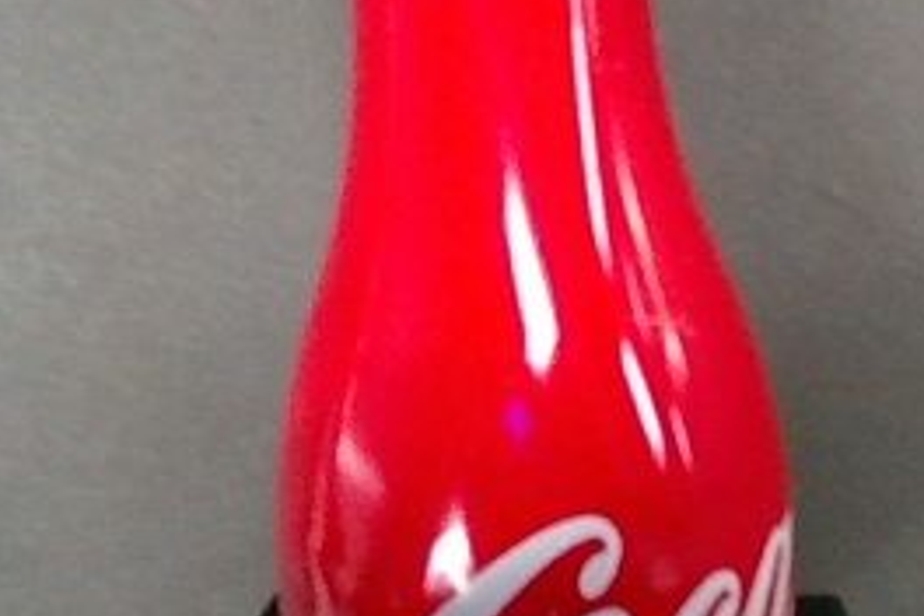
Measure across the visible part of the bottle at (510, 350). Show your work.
Physical size ≈ 4.1 cm
Edge pixels: (302, 350), (754, 350)
Apparent size = 754 - 302 = 452 px
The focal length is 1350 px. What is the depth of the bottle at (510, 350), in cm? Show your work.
Depth = focal length · physical size / apparent size = 1350 · 4.1 / 452 = 12.2 cm
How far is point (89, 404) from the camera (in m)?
0.162
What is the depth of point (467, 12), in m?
0.114
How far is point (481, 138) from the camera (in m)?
0.114
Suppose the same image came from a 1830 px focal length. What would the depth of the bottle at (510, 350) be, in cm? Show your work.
Depth = focal length · physical size / apparent size = 1830 · 4.1 / 452 = 16.6 cm
